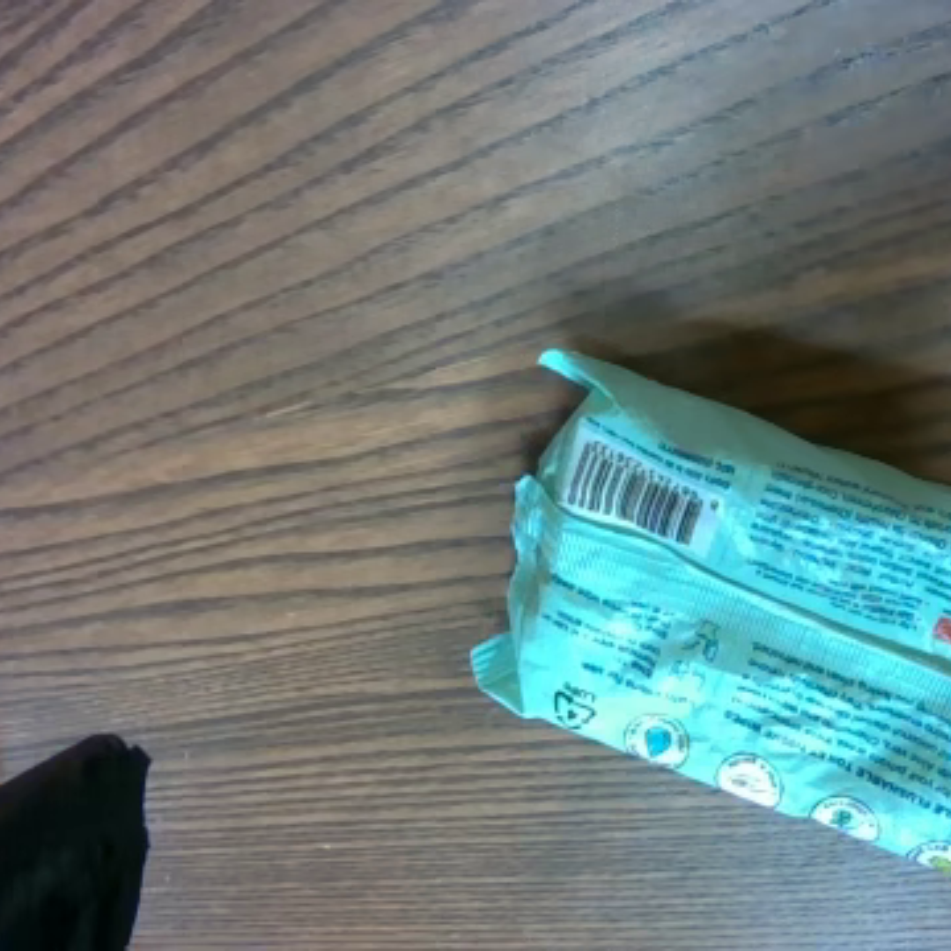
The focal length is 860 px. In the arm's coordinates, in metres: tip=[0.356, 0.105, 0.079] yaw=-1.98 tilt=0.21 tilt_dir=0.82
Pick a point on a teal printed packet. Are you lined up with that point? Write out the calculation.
Teal printed packet: pixel (812, 624)
Where the gripper would land: (665, 554)
Error right in the picture ≈ 0.026 m
Error up in the picture ≈ -0.009 m
Picture right, in the arm's axes = (cos(yaw), sin(yaw)) = (cos(-1.98), sin(-1.98)) = (-0.398, -0.917)
Picture up, in the arm's axes = (-sin(yaw), cos(yaw)) = (0.917, -0.398)
Move = error right × picture right + error up × picture up = 0.026 × (-0.398, -0.917) + (-0.009) × (0.917, -0.398) = (-0.019, -0.020) m
Goal = tip + move = (0.356, 0.105) + (-0.019, -0.020) = (0.337, 0.085) m
Length of the move = √((-0.019)² + (-0.020)²) = 0.028 m
Lined up (within 0.02 m)? 0.028 ≥ 0.02, so no
